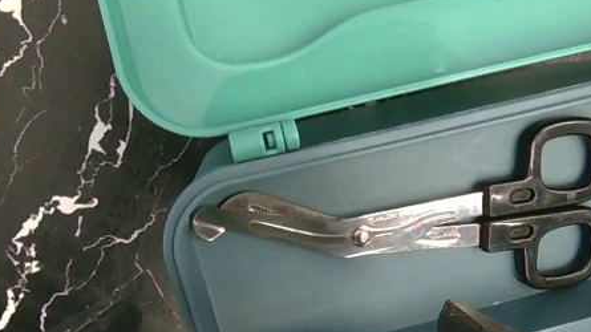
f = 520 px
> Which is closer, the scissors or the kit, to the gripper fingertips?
the kit
